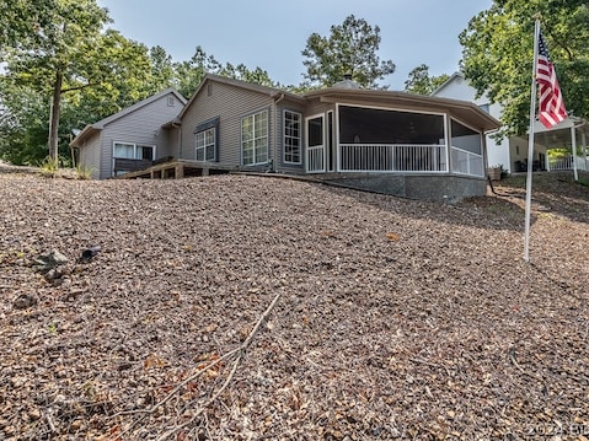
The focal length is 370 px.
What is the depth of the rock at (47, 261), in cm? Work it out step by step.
Edge pixels: (32, 268), (65, 255)
Actual size ≈ 33.9 cm
Size in pixels = √((65 − 32)² + (268 − 255)²) = 35 px
Depth = focal length × actual size / size in pixels = 370 × 33.9 / 35 = 358.4 cm
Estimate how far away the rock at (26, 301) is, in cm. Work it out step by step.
Edge pixels: (13, 302), (37, 300)
Actual size ≈ 19.9 cm
Size in pixels = √((37 − 13)² + (302 − 300)²) = 24 px
Depth = focal length × actual size / size in pixels = 370 × 19.9 / 24 = 306.8 cm
